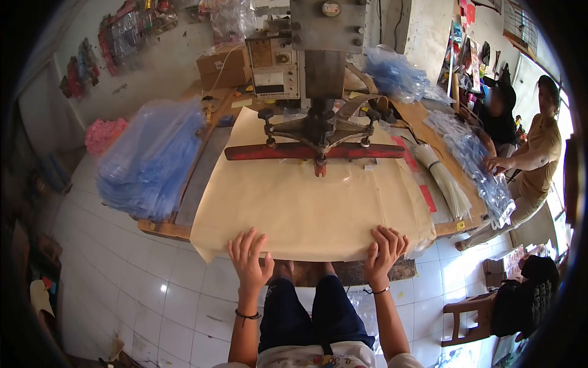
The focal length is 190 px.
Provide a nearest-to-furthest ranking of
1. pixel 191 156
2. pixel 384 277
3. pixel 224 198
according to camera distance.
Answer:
pixel 384 277
pixel 224 198
pixel 191 156

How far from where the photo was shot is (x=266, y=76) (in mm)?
533

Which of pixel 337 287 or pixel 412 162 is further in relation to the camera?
pixel 337 287

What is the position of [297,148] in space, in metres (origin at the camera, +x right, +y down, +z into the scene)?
(0.018, -0.079, 0.455)

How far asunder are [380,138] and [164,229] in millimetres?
697

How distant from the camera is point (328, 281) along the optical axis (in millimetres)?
604

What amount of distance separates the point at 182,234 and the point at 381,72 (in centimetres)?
100.1

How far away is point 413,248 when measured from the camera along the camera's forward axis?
37.9cm

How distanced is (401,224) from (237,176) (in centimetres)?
43.6

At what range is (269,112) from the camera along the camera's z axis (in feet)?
1.267

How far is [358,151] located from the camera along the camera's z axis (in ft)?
1.502

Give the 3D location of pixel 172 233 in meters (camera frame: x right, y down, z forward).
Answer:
(-0.292, 0.131, 0.390)

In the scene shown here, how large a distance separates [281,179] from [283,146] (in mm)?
85

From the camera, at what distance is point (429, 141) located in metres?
0.557

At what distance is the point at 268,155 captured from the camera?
0.467 metres

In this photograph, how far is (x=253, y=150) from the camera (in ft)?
1.532

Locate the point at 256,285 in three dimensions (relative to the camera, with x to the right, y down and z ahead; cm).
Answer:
(-7.5, 23.5, 37.1)

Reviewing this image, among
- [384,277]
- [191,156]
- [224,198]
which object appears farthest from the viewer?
[191,156]

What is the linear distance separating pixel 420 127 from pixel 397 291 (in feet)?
3.346

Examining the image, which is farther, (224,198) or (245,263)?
(224,198)

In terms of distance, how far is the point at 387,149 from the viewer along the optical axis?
459 millimetres

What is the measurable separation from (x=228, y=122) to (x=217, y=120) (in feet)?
0.264
